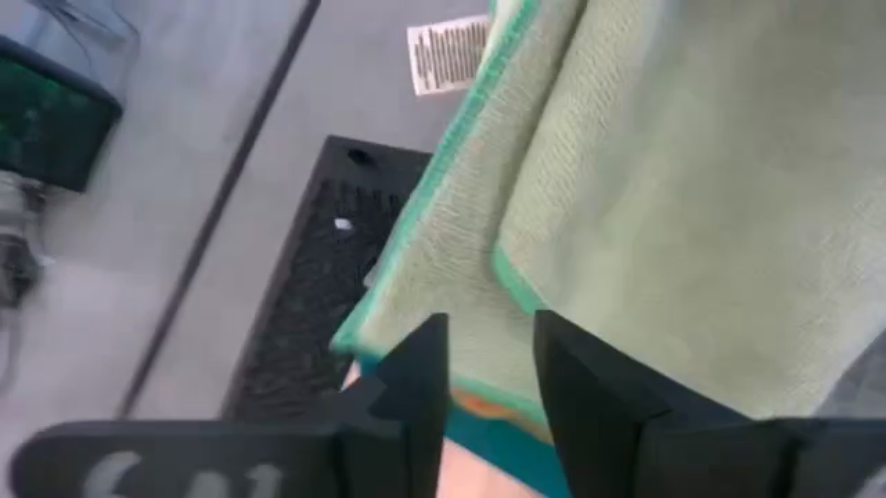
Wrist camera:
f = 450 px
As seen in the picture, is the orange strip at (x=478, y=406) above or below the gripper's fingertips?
Below.
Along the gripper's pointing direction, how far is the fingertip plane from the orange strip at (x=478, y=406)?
Approx. 4.4 cm.
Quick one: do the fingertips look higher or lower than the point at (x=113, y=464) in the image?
Higher.
